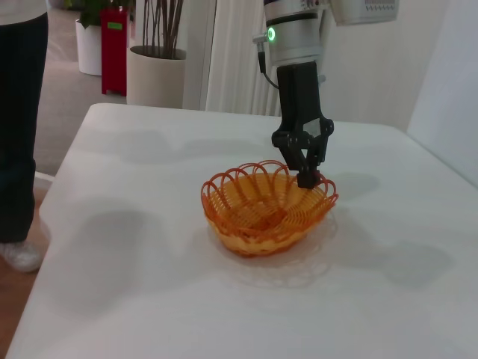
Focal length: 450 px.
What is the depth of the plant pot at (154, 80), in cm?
219.5
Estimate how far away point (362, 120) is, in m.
1.121
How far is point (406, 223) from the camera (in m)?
0.557
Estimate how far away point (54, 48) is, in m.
3.505
